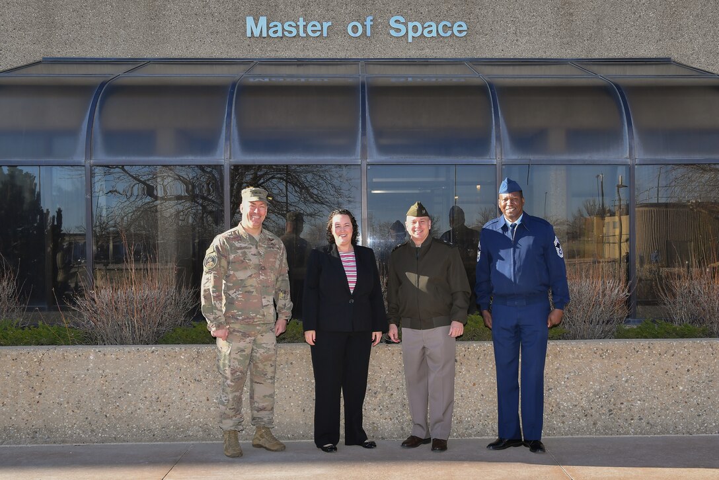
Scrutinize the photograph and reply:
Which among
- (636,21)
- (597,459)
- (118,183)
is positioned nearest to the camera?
(597,459)

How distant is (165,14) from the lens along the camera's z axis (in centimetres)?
1081

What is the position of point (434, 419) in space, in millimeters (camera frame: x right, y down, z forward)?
(572, 1368, 5395)

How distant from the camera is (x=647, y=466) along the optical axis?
5000 millimetres

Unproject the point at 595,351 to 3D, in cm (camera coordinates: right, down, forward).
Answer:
(195, 92, 584)

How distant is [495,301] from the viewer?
5480 mm

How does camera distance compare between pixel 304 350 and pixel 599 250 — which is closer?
pixel 304 350

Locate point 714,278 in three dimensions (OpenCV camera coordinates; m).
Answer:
(3.90, 0.42, 7.77)

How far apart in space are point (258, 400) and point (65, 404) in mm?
1644

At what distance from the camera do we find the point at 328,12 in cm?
1091

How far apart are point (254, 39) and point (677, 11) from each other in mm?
6528

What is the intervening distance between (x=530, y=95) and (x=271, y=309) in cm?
561

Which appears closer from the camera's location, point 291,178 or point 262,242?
point 262,242

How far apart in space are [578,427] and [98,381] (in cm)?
394

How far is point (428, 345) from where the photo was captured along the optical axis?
5.41m

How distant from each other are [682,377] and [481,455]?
6.24 ft

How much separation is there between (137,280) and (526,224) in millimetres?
3785

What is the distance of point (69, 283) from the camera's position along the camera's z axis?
892 cm

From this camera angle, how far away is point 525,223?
545cm

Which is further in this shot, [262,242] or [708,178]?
[708,178]

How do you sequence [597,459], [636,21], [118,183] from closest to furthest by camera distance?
[597,459] < [118,183] < [636,21]

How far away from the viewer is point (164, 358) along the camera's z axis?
5.77m

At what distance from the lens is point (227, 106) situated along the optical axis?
9.23 m
